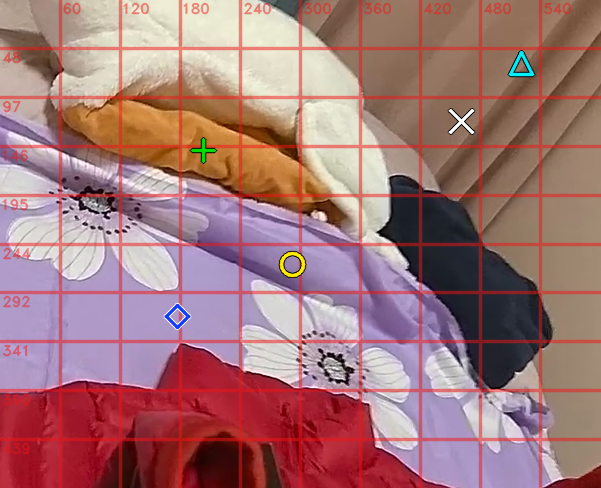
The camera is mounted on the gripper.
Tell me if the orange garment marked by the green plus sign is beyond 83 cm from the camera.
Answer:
No
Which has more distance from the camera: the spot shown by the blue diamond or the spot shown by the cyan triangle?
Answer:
Probably the spot shown by the cyan triangle.
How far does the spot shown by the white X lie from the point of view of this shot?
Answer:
It's 135.5 cm away.
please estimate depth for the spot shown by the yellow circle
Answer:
Close to 54.2 cm.
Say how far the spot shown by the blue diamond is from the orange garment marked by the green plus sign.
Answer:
Roughly 16.9 cm in a straight line.
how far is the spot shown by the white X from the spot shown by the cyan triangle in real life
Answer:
Around 25.8 cm, point to point.
